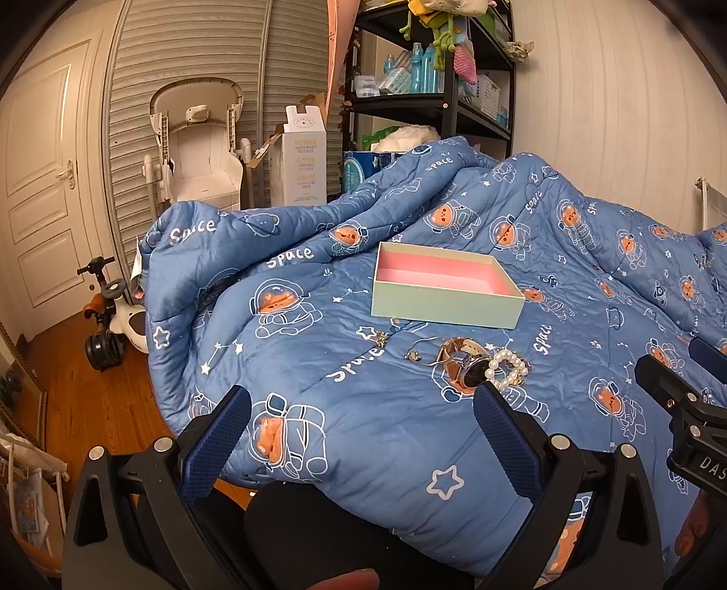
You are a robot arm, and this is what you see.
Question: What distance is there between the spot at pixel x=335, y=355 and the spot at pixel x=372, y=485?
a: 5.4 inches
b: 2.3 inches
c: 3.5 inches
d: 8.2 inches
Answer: a

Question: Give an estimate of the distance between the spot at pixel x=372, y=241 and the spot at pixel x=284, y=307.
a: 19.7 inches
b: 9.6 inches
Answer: b

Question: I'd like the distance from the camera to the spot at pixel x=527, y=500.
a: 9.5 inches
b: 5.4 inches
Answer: b

